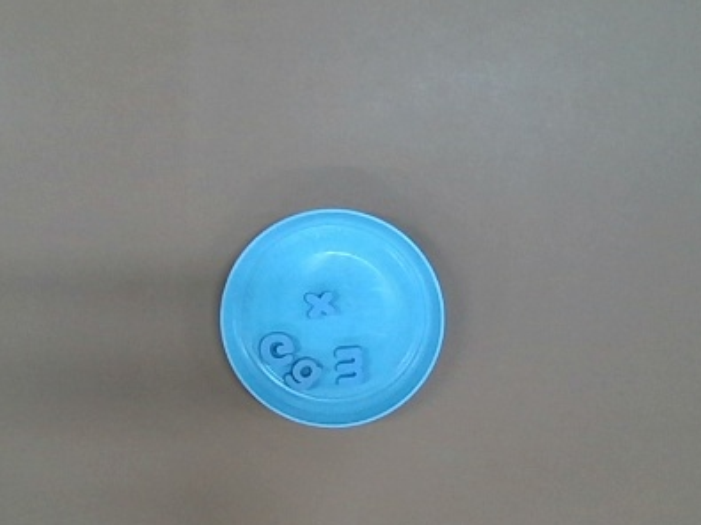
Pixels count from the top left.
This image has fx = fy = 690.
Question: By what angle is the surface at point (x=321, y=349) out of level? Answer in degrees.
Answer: ~2 deg.

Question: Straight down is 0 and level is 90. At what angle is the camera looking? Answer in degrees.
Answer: ~8 deg.

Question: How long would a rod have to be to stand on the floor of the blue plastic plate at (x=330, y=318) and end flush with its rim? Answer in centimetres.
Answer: ~1.6 cm.

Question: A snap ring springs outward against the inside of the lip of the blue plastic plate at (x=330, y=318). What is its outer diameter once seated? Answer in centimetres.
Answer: ~18.4 cm.

